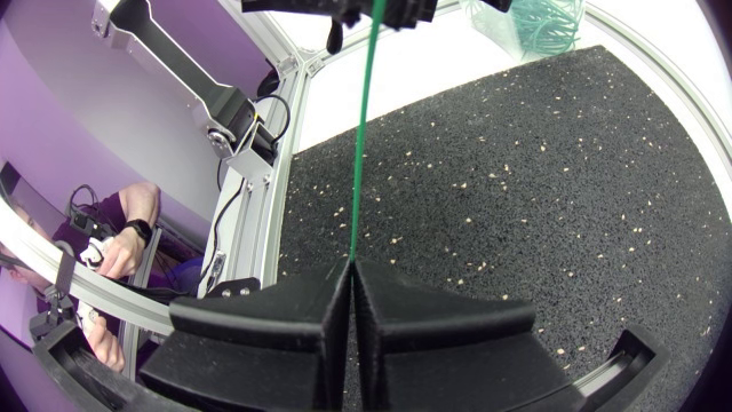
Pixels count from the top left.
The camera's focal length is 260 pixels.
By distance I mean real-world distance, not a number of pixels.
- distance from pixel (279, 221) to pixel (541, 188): 32.6 centimeters
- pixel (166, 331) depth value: 17.1 centimeters
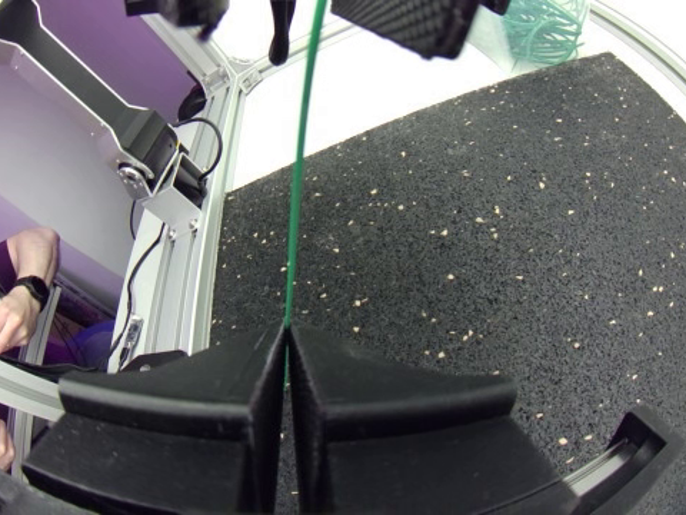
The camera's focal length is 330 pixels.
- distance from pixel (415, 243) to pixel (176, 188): 28.6 centimeters
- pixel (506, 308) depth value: 21.0 centimeters
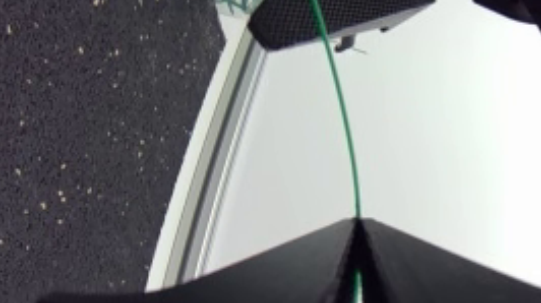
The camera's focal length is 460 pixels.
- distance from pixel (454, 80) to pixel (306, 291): 67.8 centimeters
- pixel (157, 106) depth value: 43.9 centimeters
